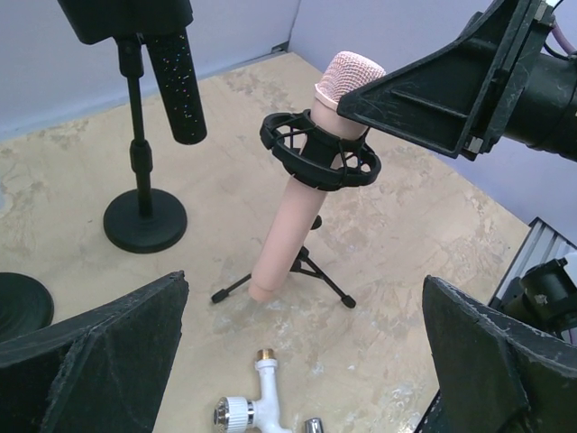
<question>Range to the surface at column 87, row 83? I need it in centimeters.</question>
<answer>The surface at column 87, row 83 sits 68.6 cm from the camera.</answer>
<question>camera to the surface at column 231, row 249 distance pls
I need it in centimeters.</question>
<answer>Seen from the camera, the surface at column 231, row 249 lies at a depth of 58.3 cm.</answer>
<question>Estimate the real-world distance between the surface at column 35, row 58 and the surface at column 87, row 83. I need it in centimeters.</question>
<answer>The real-world distance between the surface at column 35, row 58 and the surface at column 87, row 83 is approximately 8.9 cm.</answer>
